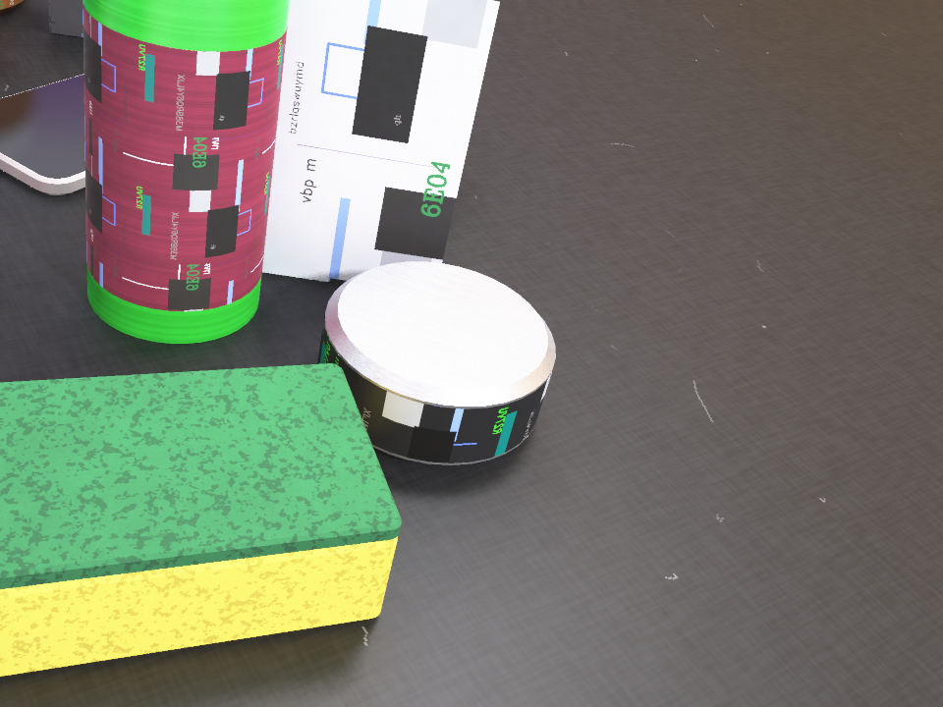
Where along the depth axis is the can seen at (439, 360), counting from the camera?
approximately 0.361 m

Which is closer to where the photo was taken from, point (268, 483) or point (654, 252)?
point (268, 483)

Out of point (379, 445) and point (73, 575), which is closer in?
point (73, 575)

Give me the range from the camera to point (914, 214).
approximately 0.629 m

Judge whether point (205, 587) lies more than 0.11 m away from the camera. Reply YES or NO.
YES

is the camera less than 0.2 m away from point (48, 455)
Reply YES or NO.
NO

